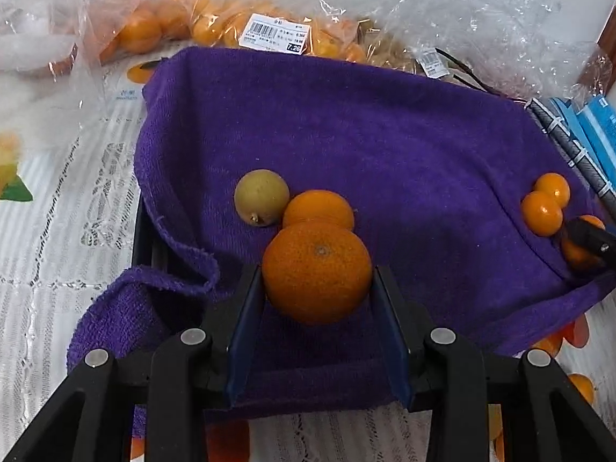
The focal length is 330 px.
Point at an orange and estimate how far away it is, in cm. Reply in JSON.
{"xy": [317, 268], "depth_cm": 10.6}
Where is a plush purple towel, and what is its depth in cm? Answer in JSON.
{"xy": [434, 164], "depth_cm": 23.3}
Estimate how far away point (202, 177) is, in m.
0.171
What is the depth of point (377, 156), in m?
0.223
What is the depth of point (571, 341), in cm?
16.1
